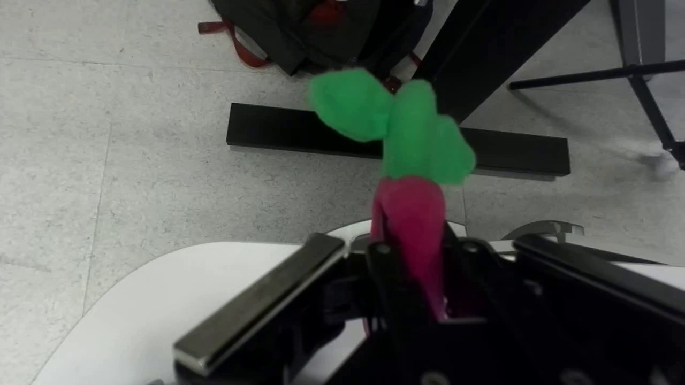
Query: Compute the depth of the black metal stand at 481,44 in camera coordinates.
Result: The black metal stand at 481,44 sits 38.9 centimetres from the camera.
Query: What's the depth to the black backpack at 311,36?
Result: The estimated depth of the black backpack at 311,36 from the camera is 69.1 centimetres.
